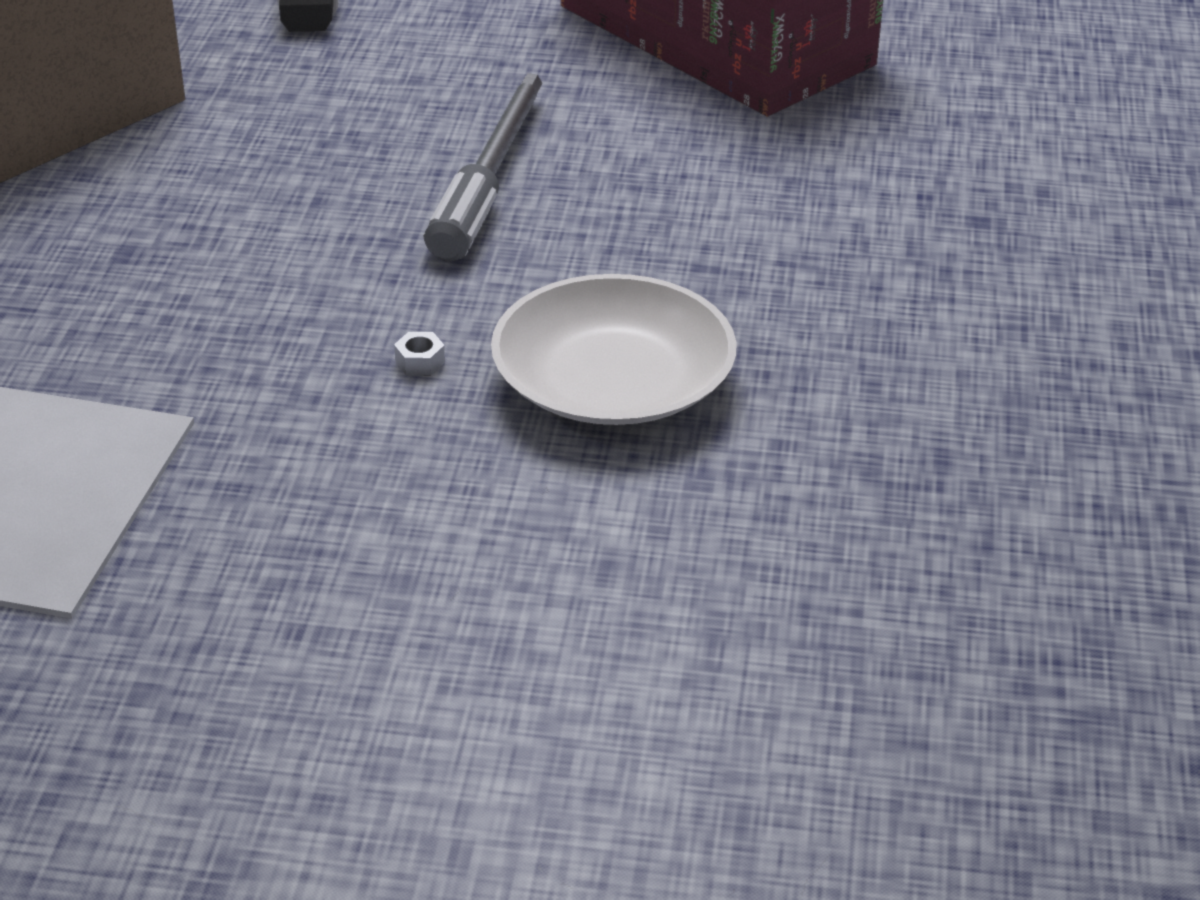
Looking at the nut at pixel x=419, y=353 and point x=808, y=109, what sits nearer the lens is the nut at pixel x=419, y=353.
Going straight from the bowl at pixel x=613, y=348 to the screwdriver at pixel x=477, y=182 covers 10.8 centimetres.
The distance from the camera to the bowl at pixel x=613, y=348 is 79.5 centimetres.
